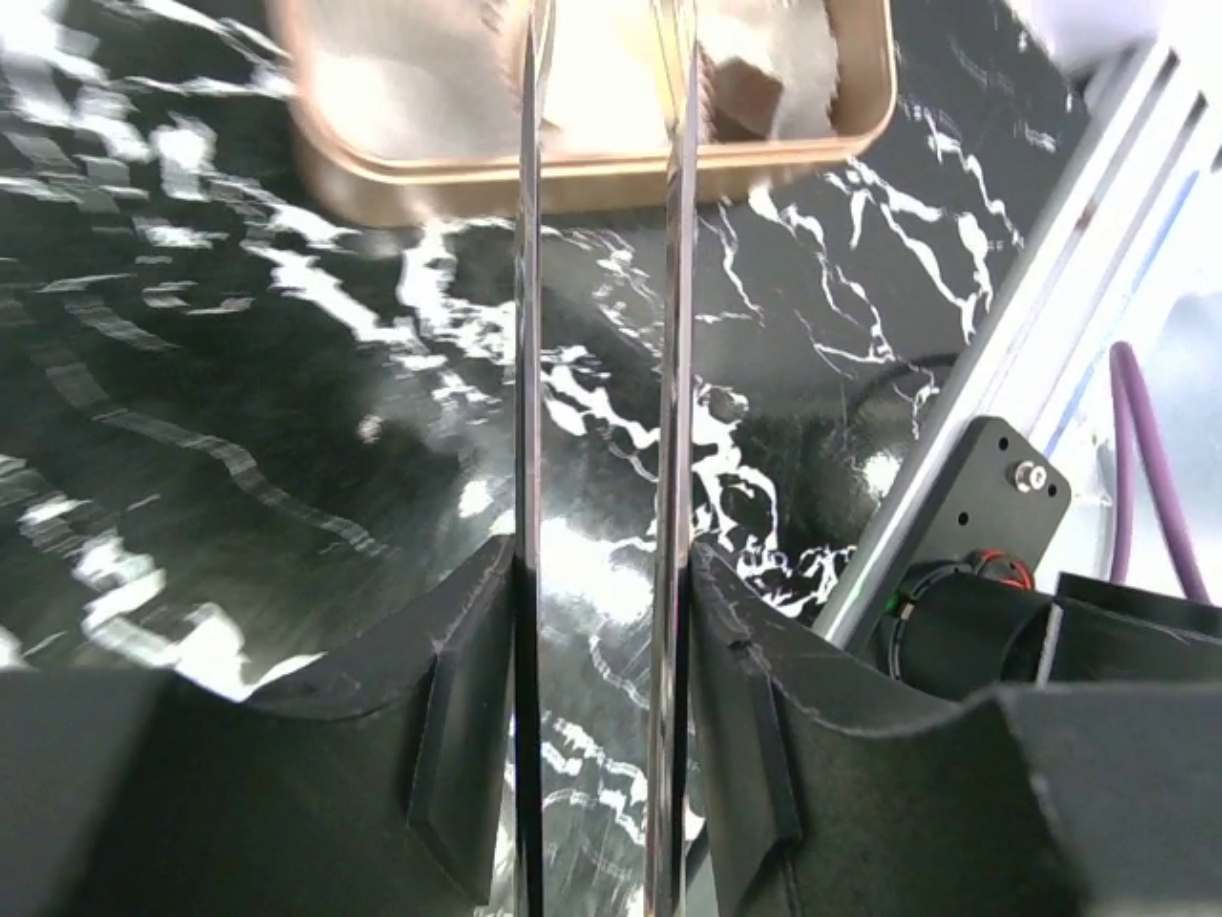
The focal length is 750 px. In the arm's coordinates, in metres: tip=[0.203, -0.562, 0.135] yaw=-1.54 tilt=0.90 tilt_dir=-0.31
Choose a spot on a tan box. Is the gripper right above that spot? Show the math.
Tan box: pixel (371, 67)
Going straight down, the gripper lands at: (472, 508)
Error right in the picture: about -0.036 m
Error up in the picture: about 0.142 m
Picture right, in the arm's axes = (cos(yaw), sin(yaw)) = (cos(-1.54), sin(-1.54)) = (0.031, -1.000)
Picture up, in the arm's axes = (-sin(yaw), cos(yaw)) = (1.000, 0.031)
Move = error right * picture right + error up * picture up = -0.036 * (0.031, -1.000) + 0.142 * (1.000, 0.031) = (0.141, 0.040) m
Target = tip + move = (0.203, -0.562) + (0.141, 0.040) = (0.344, -0.522) m
Length of the move = sqrt(0.141^2 + 0.040^2) = 0.147 m
Lined up (within 0.02 m)? 0.147 >= 0.02, so no
